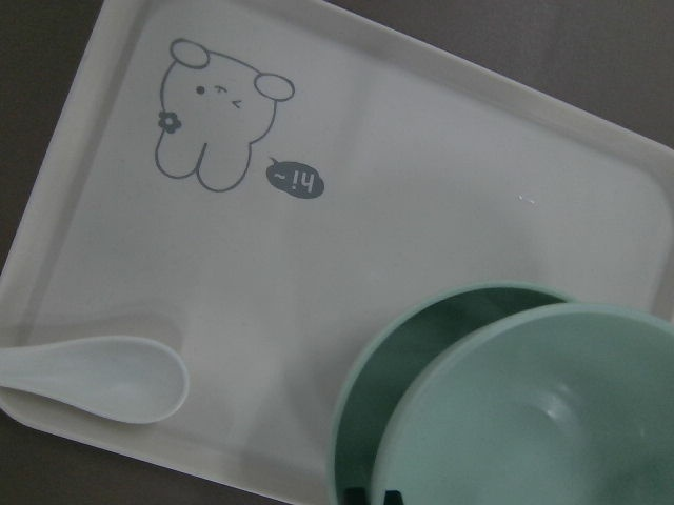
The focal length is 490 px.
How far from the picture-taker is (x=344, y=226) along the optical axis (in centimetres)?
23.7

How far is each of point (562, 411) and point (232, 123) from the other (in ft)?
0.624

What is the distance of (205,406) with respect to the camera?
228 mm

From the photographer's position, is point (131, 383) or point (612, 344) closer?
point (612, 344)

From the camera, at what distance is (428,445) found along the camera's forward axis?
18.6 cm

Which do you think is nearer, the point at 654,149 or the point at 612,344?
the point at 612,344

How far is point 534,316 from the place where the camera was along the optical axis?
172 millimetres

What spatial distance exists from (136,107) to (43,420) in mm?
144

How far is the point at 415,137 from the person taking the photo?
0.241m

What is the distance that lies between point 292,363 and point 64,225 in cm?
12.1

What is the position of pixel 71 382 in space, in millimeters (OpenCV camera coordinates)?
(-113, 54, 208)

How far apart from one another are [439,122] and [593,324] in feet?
0.392

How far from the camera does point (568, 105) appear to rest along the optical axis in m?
0.246

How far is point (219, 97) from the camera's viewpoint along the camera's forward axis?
22.9cm

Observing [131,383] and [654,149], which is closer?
[131,383]

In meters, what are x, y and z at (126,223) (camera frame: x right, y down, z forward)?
(-0.096, -0.015, 0.224)

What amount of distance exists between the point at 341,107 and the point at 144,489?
0.201m

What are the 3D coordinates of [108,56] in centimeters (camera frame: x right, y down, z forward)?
(-10.3, -9.0, 22.0)

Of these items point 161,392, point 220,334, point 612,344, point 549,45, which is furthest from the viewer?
point 549,45

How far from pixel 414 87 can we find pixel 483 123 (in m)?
0.039

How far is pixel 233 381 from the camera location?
230 mm

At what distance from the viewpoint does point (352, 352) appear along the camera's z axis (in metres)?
0.237

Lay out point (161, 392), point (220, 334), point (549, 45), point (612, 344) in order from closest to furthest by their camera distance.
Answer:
point (612, 344), point (161, 392), point (220, 334), point (549, 45)
